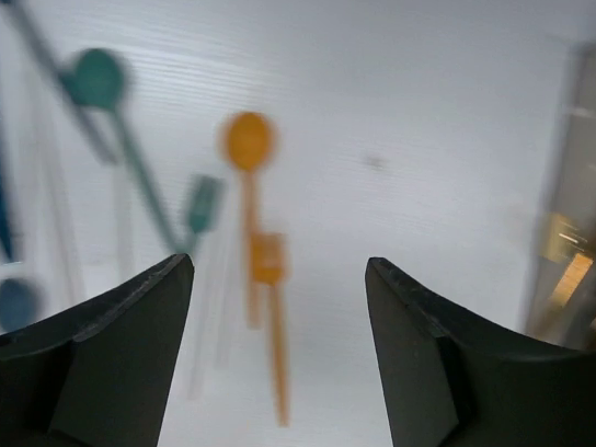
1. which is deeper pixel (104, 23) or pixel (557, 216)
The more distant is pixel (557, 216).
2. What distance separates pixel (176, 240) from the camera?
Estimated at 13.3 inches.
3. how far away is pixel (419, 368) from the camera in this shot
I'd estimate 3.5 inches.
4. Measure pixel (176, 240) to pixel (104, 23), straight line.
Straight line: 6.6 inches.
